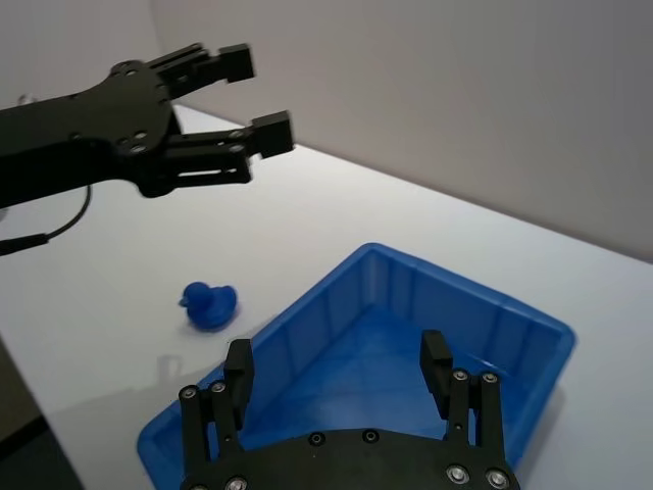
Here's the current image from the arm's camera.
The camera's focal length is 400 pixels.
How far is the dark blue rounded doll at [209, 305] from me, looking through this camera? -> 38.2 cm
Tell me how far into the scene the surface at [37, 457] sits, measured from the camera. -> 91.0 cm
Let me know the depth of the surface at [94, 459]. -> 29.9 cm
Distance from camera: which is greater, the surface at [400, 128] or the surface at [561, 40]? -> The surface at [400, 128]
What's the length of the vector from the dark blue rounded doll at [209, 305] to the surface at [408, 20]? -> 40.2 cm
